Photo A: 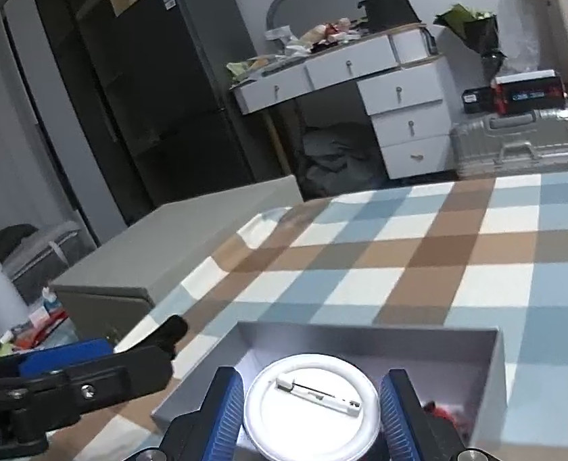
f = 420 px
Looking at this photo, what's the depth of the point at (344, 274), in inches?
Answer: 17.4
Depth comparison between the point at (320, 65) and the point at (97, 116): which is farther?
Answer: point at (97, 116)
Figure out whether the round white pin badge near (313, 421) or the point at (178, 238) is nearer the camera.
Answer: round white pin badge near (313, 421)
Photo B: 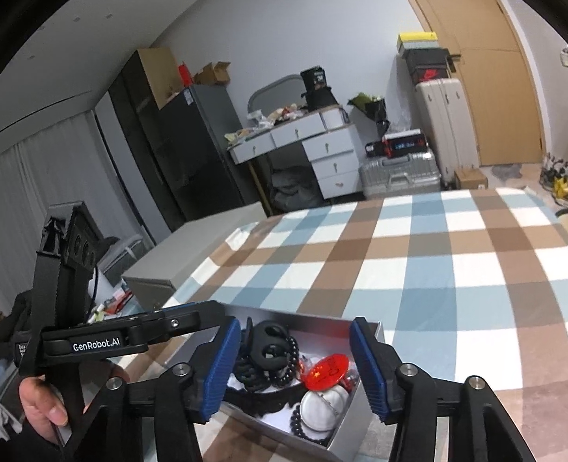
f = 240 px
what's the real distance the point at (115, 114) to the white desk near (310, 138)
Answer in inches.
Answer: 99.2
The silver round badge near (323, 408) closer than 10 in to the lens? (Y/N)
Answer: Y
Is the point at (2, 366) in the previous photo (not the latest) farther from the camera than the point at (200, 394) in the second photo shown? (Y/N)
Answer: Y
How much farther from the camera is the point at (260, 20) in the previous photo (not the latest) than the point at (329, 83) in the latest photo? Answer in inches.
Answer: 18.2
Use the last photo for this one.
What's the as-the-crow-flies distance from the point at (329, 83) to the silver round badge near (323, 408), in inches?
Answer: 84.8
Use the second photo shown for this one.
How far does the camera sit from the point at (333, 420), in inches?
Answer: 5.6
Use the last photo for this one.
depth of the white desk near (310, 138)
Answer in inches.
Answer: 63.9
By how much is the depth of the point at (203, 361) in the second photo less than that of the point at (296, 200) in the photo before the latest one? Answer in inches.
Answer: 26.5
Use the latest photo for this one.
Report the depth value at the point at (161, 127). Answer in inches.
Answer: 82.0
